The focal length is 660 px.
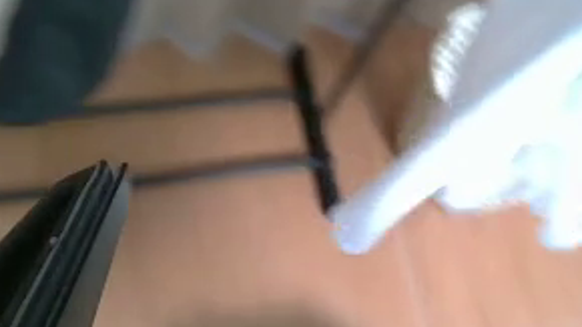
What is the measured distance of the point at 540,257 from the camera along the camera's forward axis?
1.509m

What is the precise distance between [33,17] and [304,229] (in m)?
0.920

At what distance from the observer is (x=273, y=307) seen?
1304mm

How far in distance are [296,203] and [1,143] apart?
0.602 metres

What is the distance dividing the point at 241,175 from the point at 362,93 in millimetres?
366

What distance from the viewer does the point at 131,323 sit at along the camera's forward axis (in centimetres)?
122.4

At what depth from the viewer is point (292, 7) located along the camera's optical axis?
1427 mm

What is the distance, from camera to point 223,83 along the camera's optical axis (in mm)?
1484

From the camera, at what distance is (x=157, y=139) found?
1.392 meters

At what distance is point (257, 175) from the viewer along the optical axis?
1421mm

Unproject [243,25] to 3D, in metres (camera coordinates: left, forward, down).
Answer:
(0.109, 1.552, -0.319)

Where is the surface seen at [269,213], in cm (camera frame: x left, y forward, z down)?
(4.5, 138.9, 10.7)

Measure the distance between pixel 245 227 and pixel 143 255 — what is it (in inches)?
8.43

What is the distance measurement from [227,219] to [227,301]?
0.173 metres

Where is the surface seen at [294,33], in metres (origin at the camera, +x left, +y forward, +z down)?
(-0.006, 1.498, -0.291)

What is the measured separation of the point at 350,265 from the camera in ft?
4.525

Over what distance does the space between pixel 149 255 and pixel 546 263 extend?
0.908 meters

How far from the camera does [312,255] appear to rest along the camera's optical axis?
137.4 cm
